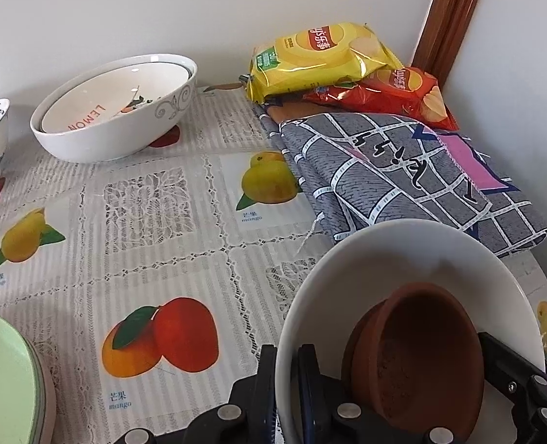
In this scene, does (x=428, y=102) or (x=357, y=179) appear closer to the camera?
(x=357, y=179)

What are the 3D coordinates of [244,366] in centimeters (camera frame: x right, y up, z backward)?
(-1.9, -9.0, -17.2)

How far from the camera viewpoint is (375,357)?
0.269 ft

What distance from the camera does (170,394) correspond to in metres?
0.15

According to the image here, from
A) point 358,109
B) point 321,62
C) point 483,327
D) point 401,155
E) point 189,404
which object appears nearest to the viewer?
point 483,327

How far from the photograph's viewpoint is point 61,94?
28.6 cm

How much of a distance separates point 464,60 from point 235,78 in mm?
414

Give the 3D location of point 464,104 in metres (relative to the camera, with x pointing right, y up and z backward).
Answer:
(0.349, 0.240, -0.451)

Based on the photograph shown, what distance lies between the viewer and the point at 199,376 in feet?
0.54

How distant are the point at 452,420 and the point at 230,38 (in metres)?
0.49

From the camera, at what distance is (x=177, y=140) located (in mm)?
314

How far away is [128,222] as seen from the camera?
236 millimetres

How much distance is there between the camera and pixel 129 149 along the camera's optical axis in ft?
0.88

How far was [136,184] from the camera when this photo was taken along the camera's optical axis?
0.841 feet

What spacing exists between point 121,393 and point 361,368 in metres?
0.15

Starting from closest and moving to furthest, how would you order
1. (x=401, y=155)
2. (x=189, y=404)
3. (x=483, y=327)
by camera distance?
(x=483, y=327)
(x=189, y=404)
(x=401, y=155)

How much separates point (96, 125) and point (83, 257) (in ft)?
0.37

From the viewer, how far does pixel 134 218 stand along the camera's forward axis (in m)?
0.24

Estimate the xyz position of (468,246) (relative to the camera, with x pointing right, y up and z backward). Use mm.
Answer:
(87, -7, -114)

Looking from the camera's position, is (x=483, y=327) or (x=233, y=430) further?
(x=483, y=327)

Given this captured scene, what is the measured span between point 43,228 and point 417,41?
0.65m

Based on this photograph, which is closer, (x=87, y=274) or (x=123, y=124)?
(x=87, y=274)

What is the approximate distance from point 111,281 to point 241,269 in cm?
10.1
